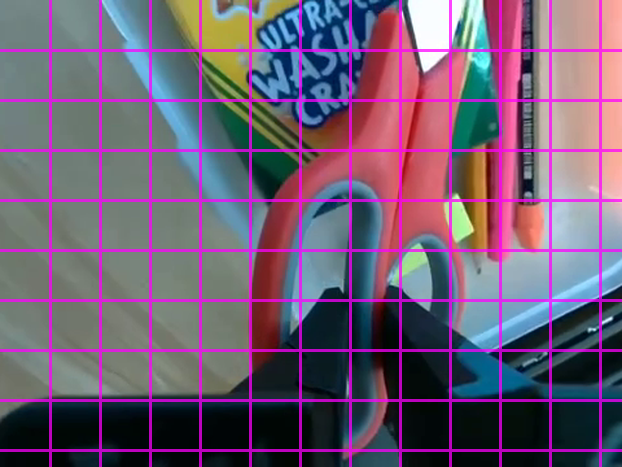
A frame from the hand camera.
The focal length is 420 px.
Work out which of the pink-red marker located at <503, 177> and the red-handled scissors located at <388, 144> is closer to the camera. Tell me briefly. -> Pretty sure it's the red-handled scissors.
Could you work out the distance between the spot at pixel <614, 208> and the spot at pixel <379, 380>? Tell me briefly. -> approx 0.161 meters
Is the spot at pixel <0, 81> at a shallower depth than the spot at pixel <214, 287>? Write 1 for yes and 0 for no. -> 1
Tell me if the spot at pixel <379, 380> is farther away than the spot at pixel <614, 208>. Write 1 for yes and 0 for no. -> 0
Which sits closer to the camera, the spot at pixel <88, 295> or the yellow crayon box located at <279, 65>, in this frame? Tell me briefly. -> The closer one is the yellow crayon box located at <279, 65>.
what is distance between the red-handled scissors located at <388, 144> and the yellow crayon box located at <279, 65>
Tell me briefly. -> approx 0.035 meters
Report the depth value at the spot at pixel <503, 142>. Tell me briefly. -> Around 0.154 meters.
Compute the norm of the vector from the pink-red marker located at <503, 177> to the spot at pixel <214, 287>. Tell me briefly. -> roughly 0.120 meters
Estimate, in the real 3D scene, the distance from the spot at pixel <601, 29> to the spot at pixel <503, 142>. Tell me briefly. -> Straight line: 0.052 meters.
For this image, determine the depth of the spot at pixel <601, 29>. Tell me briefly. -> The depth is 0.147 meters.
